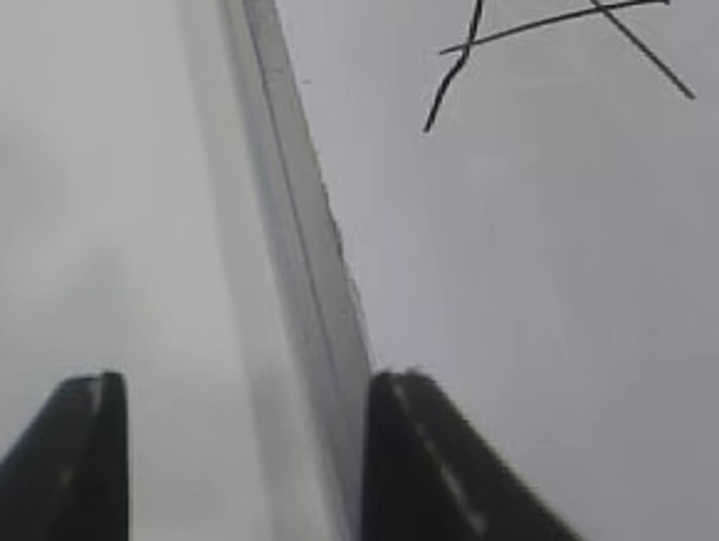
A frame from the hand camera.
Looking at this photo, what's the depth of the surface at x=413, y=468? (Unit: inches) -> 3.9 in from the camera.
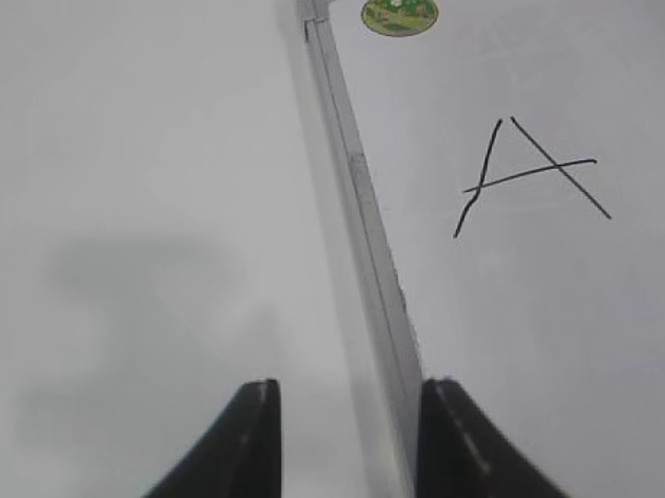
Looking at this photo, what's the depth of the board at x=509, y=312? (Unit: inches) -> 14.3 in from the camera.
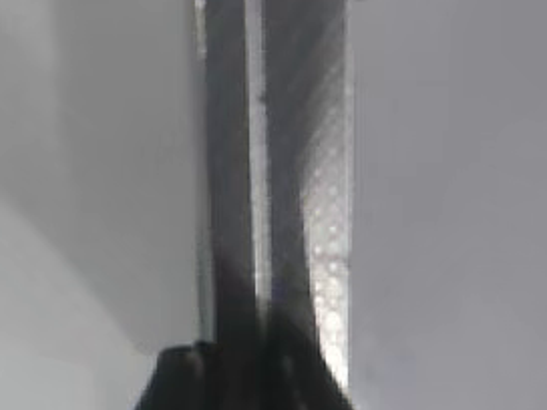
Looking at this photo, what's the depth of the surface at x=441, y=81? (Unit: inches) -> 4.4 in from the camera.
